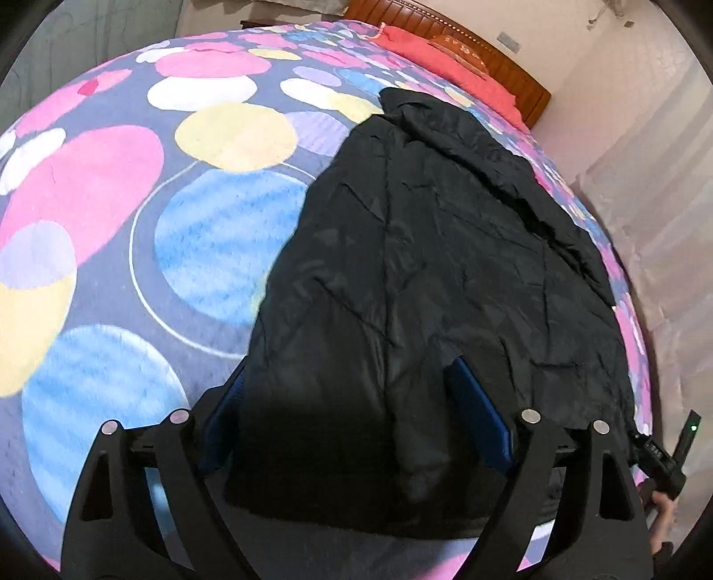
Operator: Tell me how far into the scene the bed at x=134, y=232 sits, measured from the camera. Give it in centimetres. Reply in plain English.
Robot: Relative to the camera, the bed at x=134, y=232 sits at a depth of 10.8 cm.
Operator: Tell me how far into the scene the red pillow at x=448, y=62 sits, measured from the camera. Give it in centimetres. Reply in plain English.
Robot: Relative to the camera, the red pillow at x=448, y=62 sits at a depth of 97.7 cm.
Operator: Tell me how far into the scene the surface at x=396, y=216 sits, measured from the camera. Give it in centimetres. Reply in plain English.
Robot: Relative to the camera, the surface at x=396, y=216 sits at a depth of 15.4 cm.
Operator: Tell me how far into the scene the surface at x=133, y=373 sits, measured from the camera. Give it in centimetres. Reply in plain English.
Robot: Relative to the camera, the surface at x=133, y=373 sits at a depth of 8.1 cm.
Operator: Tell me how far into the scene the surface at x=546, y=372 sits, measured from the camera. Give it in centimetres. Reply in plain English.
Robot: Relative to the camera, the surface at x=546, y=372 sits at a depth of 14.9 cm.
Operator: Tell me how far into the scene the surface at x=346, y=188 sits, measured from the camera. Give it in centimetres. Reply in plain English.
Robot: Relative to the camera, the surface at x=346, y=188 sits at a depth of 15.1 cm.
